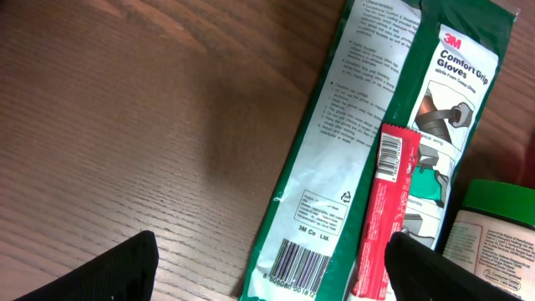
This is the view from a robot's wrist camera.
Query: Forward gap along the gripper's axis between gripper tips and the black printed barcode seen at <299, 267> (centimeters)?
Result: 6.5 cm from the fingertips.
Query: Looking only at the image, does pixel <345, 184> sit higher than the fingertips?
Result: Yes.
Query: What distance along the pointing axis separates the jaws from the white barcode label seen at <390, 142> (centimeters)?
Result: 10.7 cm along the approach axis.
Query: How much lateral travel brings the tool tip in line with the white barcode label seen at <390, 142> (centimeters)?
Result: 8.7 cm right, more or less.
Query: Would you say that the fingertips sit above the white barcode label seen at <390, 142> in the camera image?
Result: No.
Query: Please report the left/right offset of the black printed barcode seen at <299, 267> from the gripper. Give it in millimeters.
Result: About 22 mm right, I think.
